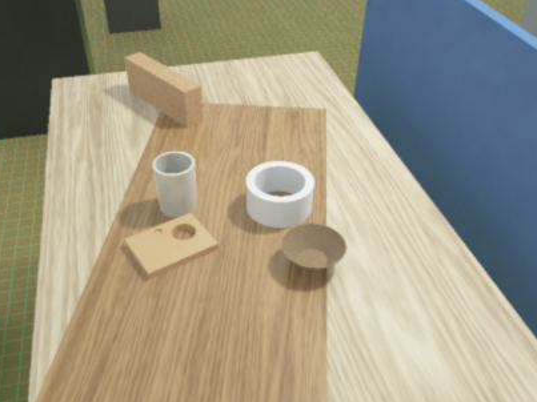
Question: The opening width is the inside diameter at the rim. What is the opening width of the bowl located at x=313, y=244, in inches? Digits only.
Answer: 3.3

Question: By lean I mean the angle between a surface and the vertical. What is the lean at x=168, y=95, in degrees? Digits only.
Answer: 0

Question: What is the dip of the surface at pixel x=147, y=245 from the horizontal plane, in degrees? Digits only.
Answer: 0

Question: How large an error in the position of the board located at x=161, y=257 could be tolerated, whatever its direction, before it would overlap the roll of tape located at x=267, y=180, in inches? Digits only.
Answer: 3.0

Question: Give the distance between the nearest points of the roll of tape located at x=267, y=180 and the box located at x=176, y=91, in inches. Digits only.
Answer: 8.9

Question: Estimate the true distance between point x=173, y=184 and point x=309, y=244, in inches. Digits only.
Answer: 8.2

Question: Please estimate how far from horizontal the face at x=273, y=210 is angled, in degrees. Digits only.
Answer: 90

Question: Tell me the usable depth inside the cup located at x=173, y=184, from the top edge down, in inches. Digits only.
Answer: 2.8

